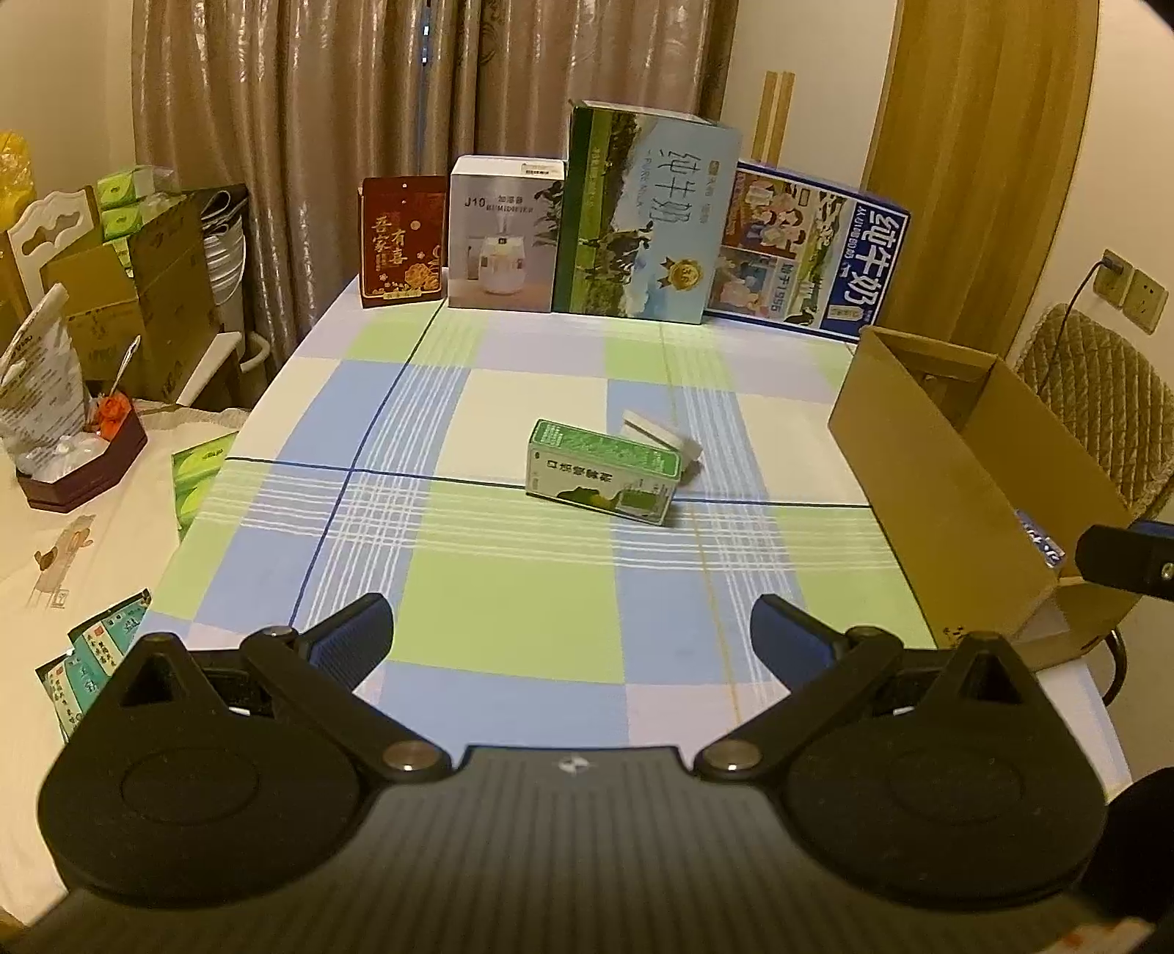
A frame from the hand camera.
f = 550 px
> Not the length, the width: how wide is the small green carton at column 585, row 468?
approximately 5.9 centimeters
> Sanity check: how long is the small green carton at column 585, row 468 really?
approximately 11.3 centimeters
> Estimate the real-world distance between the small green carton at column 585, row 468 and the box at column 650, row 177.
approximately 38.3 centimeters
